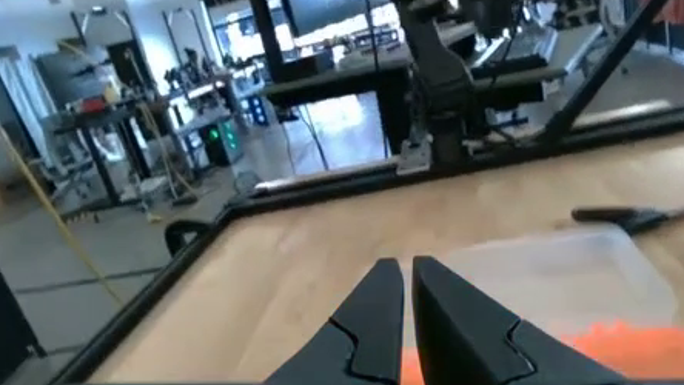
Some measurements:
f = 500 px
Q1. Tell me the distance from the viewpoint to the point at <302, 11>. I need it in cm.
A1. Around 122.7 cm

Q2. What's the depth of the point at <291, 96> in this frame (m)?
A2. Around 1.339 m

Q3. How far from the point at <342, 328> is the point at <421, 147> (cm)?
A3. Around 79.4 cm

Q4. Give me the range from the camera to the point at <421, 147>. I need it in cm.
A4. Around 84.9 cm

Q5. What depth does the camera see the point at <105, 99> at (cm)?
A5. Around 434.5 cm

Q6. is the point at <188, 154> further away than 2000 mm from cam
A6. Yep

